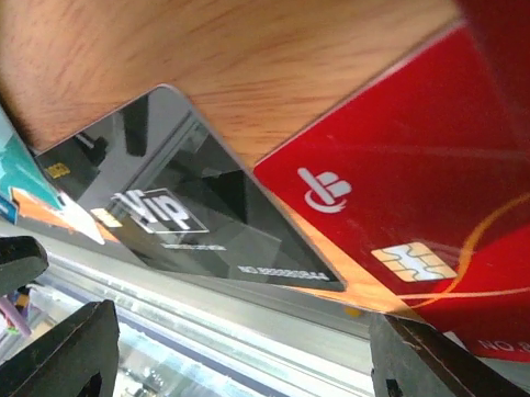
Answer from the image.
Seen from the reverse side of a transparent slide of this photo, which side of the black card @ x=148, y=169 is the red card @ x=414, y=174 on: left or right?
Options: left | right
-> left
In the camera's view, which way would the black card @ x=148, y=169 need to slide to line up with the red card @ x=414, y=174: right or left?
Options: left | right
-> right
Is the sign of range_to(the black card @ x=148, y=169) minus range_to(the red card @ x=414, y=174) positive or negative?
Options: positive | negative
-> positive
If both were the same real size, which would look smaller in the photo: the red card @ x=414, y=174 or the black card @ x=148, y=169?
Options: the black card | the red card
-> the black card
